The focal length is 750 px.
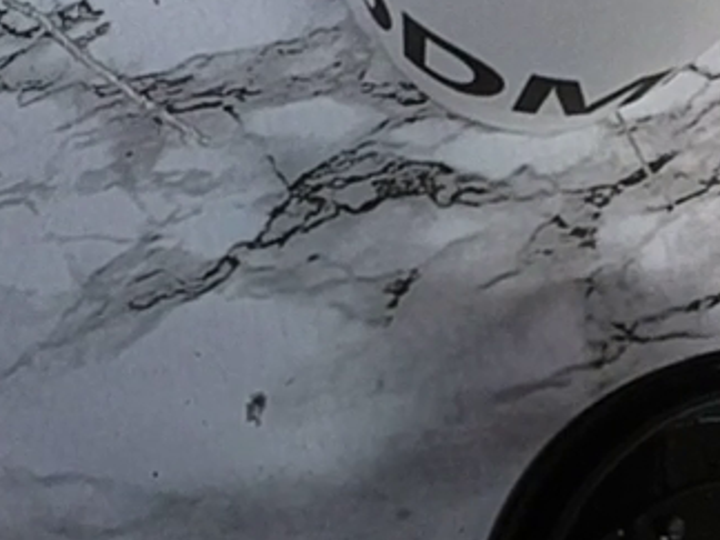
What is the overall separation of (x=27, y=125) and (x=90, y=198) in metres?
0.022

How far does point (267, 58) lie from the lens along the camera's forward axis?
0.140m

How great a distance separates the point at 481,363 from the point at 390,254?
25mm

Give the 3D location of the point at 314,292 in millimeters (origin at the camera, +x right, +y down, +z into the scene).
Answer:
(-8, 4, 131)

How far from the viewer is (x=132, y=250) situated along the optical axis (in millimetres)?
133

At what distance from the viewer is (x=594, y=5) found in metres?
0.080

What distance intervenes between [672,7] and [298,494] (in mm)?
95

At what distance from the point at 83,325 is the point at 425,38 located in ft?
0.253

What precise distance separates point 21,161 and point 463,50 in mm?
88

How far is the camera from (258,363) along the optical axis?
0.422 feet

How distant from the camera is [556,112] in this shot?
0.121 m

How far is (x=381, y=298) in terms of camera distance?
0.130 m

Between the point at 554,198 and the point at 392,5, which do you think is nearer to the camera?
the point at 392,5

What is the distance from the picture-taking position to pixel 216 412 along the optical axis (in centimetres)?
12.7

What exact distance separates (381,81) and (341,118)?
0.034ft

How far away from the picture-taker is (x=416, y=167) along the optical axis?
0.135m

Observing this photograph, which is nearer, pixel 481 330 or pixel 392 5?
pixel 392 5

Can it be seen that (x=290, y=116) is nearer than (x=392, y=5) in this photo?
No

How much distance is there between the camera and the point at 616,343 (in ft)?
0.419

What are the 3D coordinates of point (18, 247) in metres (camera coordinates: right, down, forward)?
(-0.065, -0.006, 0.134)

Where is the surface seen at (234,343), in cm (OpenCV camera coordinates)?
(-2.2, 1.2, 12.9)
